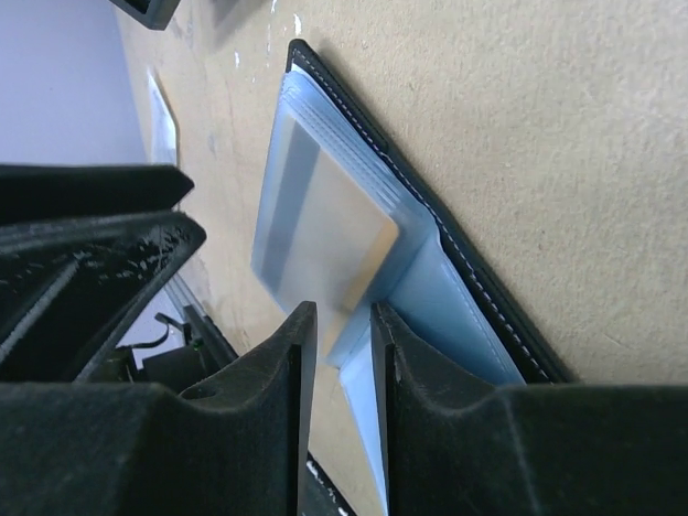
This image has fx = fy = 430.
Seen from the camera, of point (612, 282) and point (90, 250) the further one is point (90, 250).
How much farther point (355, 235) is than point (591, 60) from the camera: 5.5 centimeters.
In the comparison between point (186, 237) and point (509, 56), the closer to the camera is point (509, 56).
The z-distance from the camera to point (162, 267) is 13.6 centimeters.
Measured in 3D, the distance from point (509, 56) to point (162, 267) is 11.2 centimeters.
